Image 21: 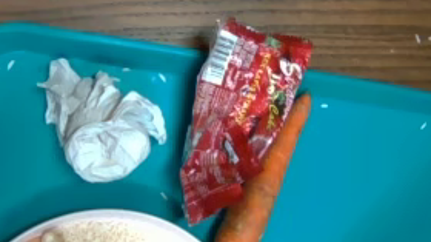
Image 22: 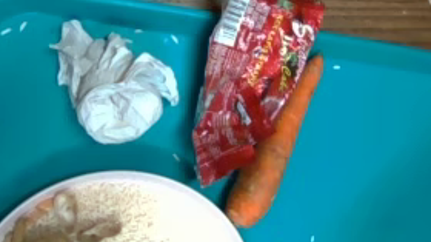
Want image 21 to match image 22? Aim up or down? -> Down
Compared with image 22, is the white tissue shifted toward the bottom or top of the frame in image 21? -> Bottom
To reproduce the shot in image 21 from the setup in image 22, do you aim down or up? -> Up
